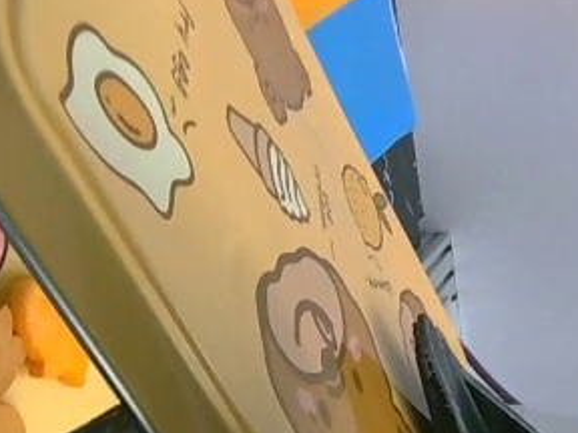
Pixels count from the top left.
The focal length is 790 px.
How far from the surface at (37,255) is the surface at (560,273)? Approximately 77.1 cm.
Looking at this photo, would you say the surface at (330,15) is nearer to the camera than the surface at (508,197)? yes
How far is the surface at (247,329) from where the picture was taken? It's about 12.8 cm away.
